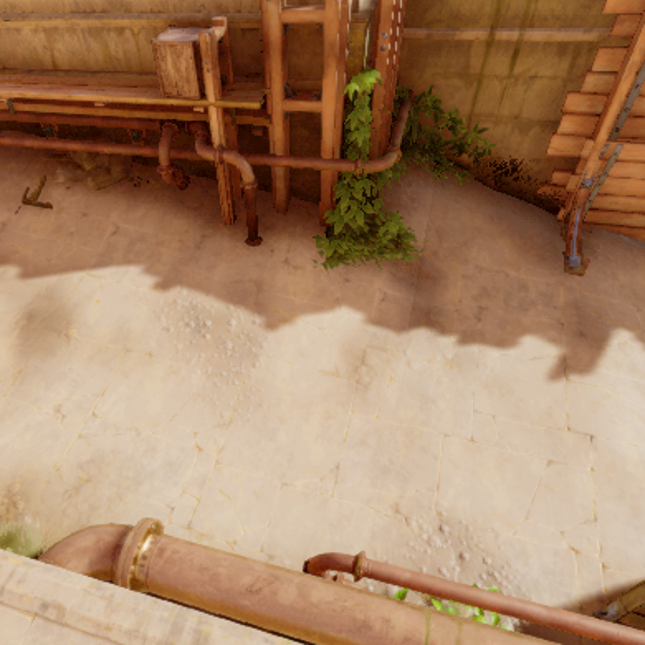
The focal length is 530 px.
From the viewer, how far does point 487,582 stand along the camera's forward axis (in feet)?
17.6

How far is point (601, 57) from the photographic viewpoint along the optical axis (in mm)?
8351

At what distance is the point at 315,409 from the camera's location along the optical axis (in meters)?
6.65

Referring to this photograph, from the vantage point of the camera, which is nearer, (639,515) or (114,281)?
(639,515)

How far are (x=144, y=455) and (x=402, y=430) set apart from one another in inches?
123

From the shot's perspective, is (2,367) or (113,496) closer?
(113,496)

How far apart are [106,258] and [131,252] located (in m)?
0.38

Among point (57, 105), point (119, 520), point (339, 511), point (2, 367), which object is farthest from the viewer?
point (57, 105)

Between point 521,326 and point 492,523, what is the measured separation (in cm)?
310

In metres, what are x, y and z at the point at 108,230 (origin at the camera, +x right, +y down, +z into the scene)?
(-3.36, -1.40, 8.04)

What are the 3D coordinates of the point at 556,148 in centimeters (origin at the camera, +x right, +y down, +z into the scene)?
(350, -260, 923)

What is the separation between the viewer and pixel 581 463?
21.3 feet

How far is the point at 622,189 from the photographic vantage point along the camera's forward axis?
920 cm

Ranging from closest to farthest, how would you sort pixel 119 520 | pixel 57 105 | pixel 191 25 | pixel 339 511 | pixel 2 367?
1. pixel 119 520
2. pixel 339 511
3. pixel 2 367
4. pixel 191 25
5. pixel 57 105

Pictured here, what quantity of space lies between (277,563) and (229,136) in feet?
19.2

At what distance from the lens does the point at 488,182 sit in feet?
31.3

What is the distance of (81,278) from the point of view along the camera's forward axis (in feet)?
24.5

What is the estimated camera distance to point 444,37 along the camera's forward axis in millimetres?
8515

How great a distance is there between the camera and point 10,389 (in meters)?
6.12

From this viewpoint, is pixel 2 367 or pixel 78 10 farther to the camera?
pixel 78 10

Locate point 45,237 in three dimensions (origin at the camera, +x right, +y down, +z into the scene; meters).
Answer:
(-4.30, -1.31, 7.84)

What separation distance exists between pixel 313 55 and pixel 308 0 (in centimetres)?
57

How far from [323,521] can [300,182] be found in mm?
5097
